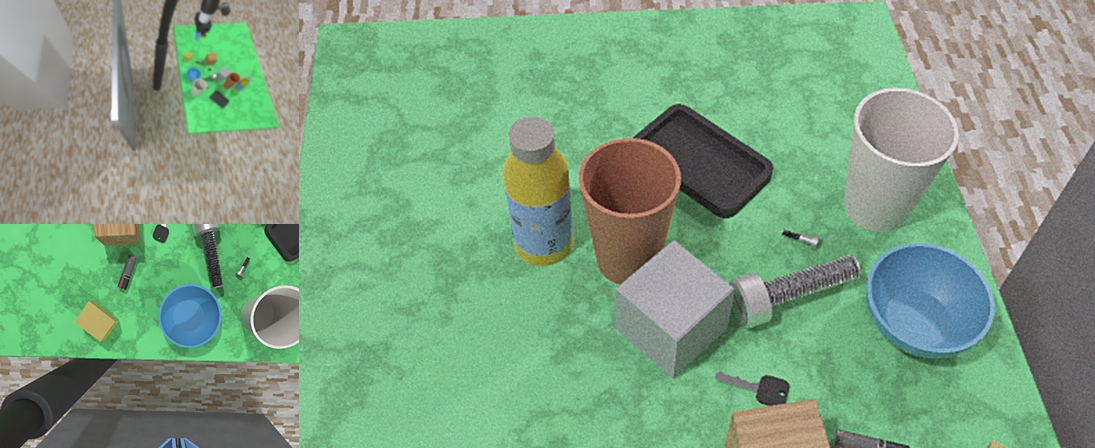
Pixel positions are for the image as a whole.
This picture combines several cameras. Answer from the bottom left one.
Input: How should the jaws travel relative to themselves to get to the block at pixel [96, 320]? (Unit: mm) Answer in JSON. Use signs: + is right and down and forward.
Output: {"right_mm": -109, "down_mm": -59, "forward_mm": 271}
Input: how much do we shift the wrist sideways to center the fingers on the battery
(Unit: mm) Answer in JSON. Use signs: + is right.
Output: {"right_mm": -64}
Input: Am I to the right of the key, meaning I should slide left? Answer in JSON.
Output: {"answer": true}
Input: find the forward offset of the battery from the fingertips along the gripper's axis
(Unit: mm) Answer in JSON.
Output: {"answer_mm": 290}
Input: Is the bowl less than 700 mm away from the gripper tips or not? Answer in JSON.
Output: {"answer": true}
Input: Is the cup less than 800 mm from the gripper's fingertips? Answer in JSON.
Output: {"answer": true}
Input: Which way and how far, horizontally and vertically, to line the fingers up with the bolt at pixel [243, 268]? (Unit: mm) Answer in JSON. Use signs: + is right and down.
Output: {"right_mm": 110, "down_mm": -137}
Input: Distance the end effector must still advance to come level with the bolt at pixel [243, 268]? (Unit: mm) Answer in JSON.
Output: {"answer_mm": 292}
